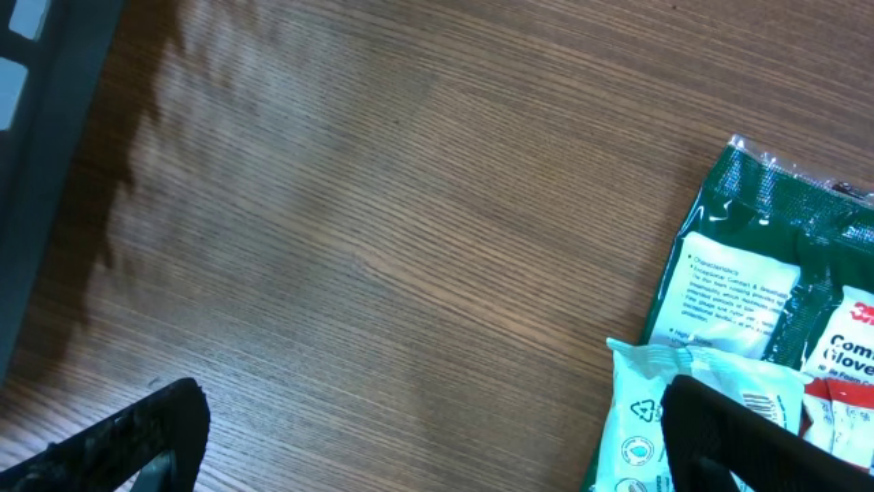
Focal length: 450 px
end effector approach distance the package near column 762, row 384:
7cm
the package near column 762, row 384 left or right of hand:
right
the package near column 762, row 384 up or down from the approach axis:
down
